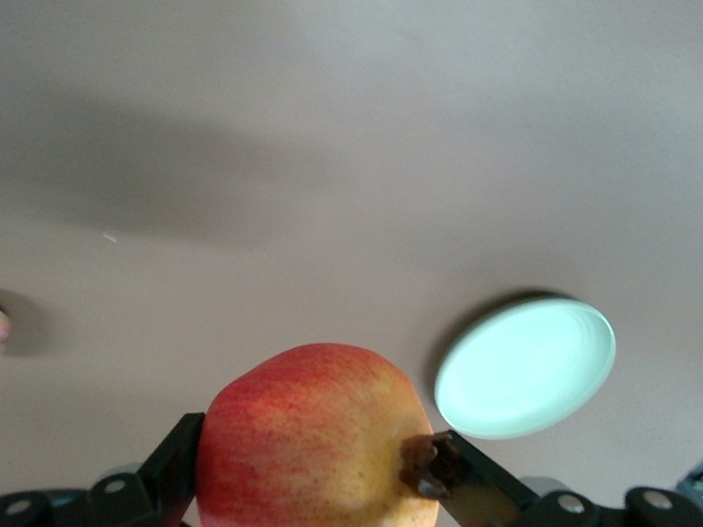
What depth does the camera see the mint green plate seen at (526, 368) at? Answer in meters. That's 0.526 meters.
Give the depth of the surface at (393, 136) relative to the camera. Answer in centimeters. Estimated at 35.3 centimeters.
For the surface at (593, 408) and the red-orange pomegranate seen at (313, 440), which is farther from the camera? That's the surface at (593, 408).
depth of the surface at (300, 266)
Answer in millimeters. 406 millimeters from the camera.
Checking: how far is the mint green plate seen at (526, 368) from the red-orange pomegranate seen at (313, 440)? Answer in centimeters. Around 47.3 centimeters.
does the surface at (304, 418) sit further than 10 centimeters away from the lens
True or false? True.
